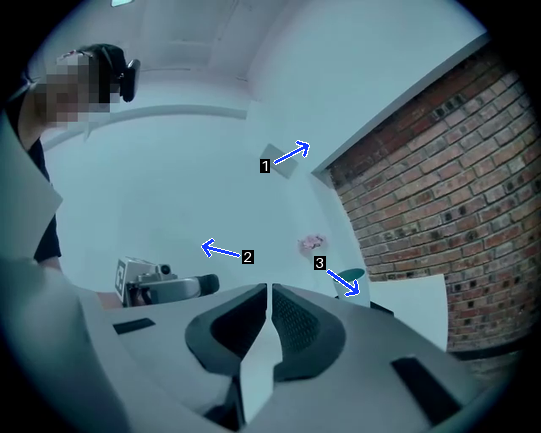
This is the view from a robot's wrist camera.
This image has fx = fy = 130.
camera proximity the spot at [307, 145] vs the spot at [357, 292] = the spot at [357, 292]
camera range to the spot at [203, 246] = 48.5 centimeters
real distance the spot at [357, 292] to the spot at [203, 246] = 53.4 centimeters
